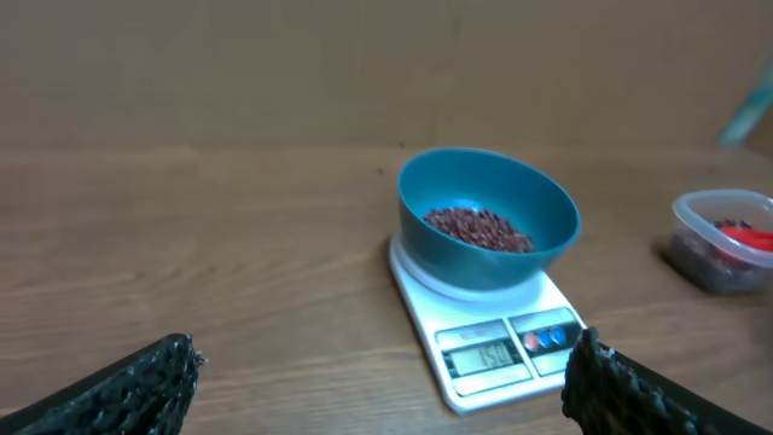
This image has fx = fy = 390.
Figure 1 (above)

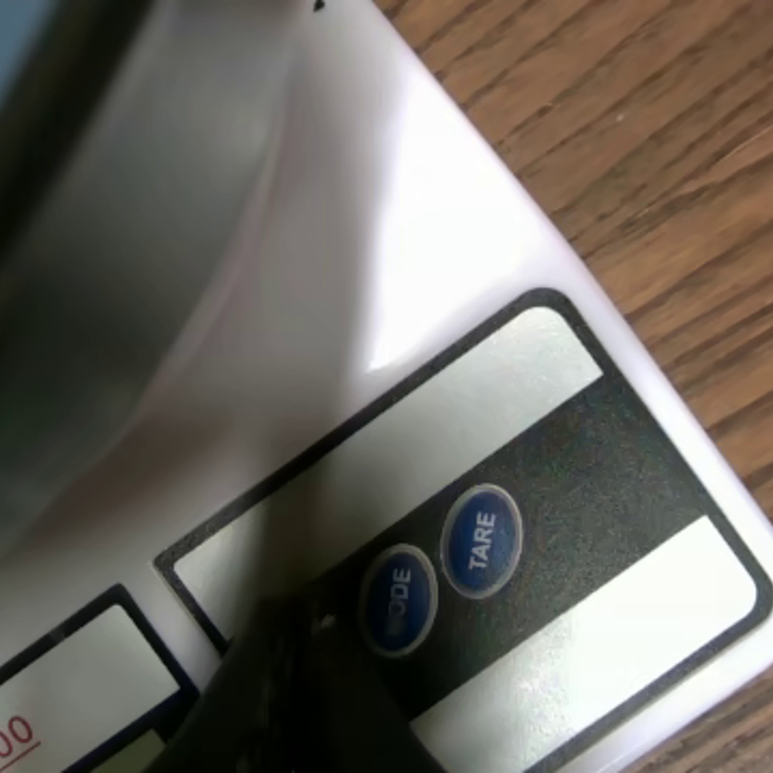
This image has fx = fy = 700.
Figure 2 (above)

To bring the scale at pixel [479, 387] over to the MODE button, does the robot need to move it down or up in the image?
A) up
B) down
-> B)
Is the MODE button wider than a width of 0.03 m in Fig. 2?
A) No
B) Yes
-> A)
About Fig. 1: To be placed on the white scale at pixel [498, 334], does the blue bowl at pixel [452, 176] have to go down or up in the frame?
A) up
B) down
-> B)
